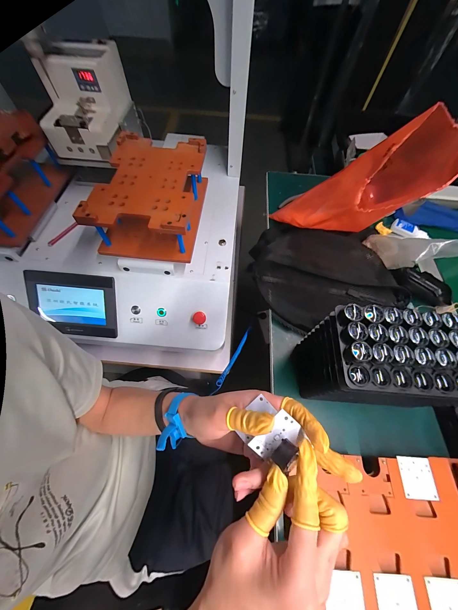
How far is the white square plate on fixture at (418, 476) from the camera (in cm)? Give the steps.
Edges: (397, 456), (438, 501)
Actual size ≈ 8.3 cm
Size in pixels = √((438 - 397)² + (501 - 456)²) = 61 px
Focal length ≈ 230 px
Depth = focal length · actual size / size in pixels = 230 · 8.3 / 61 = 31.3 cm
